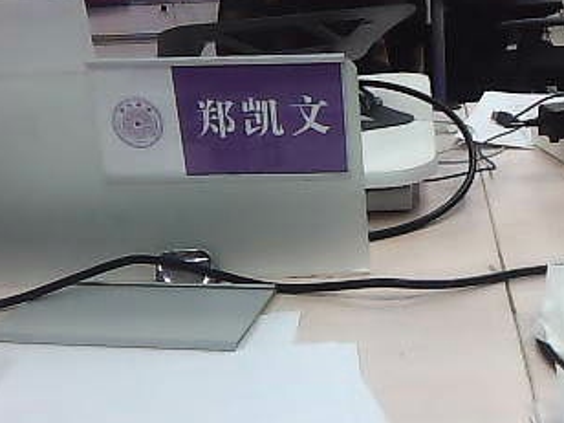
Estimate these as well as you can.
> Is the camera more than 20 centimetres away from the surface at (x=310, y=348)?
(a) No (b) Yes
(b)
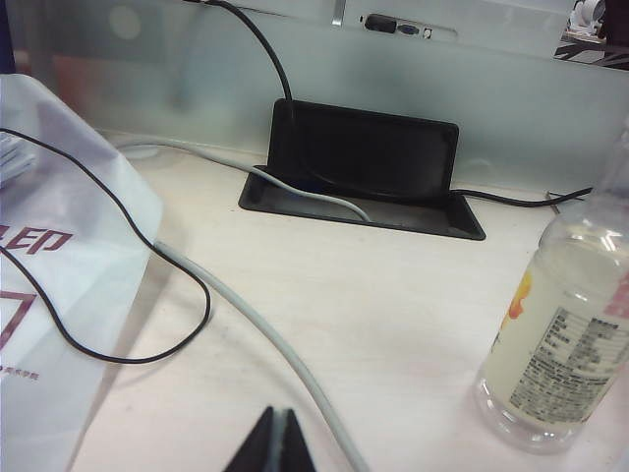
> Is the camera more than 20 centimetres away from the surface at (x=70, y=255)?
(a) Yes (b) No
(a)
